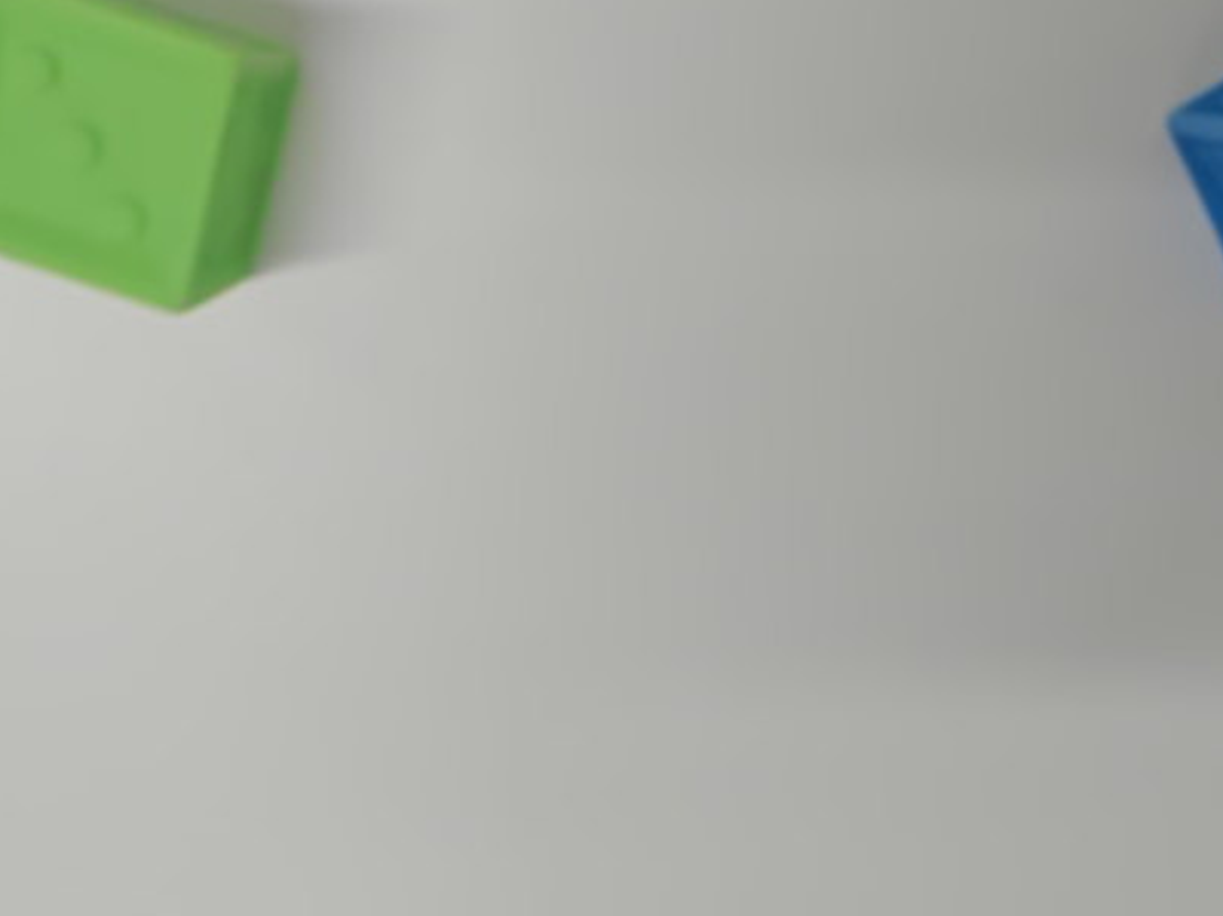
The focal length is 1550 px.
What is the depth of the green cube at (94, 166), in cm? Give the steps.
True size ≈ 5.6 cm
Endpoints: (60, 270), (147, 8)
Size in pixels = √((147 − 60)² + (270 − 8)²) = 276 px
Depth = focal length × true size / size in pixels = 1550 × 5.6 / 276 = 31.4 cm
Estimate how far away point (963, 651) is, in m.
0.412
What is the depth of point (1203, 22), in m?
0.364
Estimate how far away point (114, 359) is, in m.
0.378
